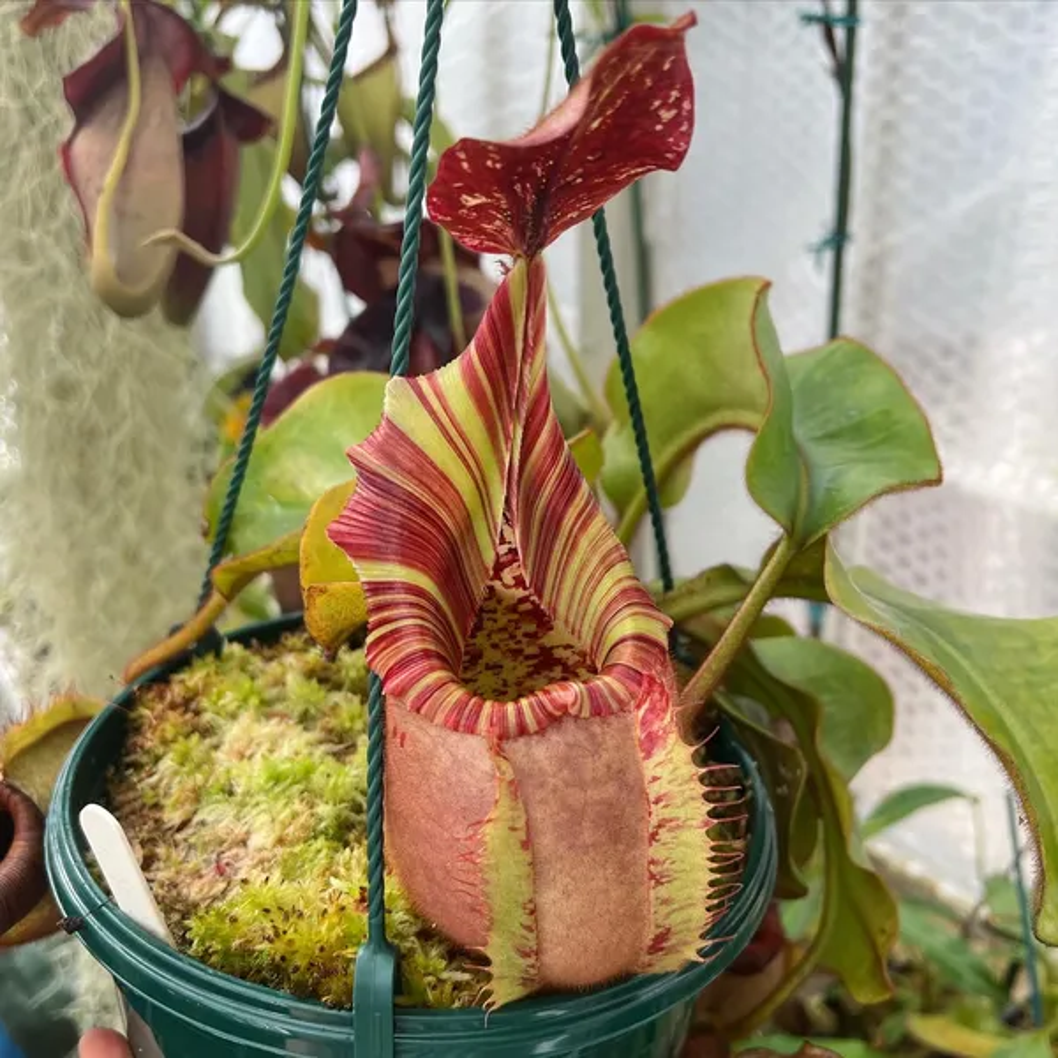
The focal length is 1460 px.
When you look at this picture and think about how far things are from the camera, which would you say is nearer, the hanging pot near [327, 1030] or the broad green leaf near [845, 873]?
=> the hanging pot
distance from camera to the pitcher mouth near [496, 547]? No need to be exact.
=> 15 in
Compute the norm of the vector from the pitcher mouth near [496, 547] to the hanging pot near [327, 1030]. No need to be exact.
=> 5 in
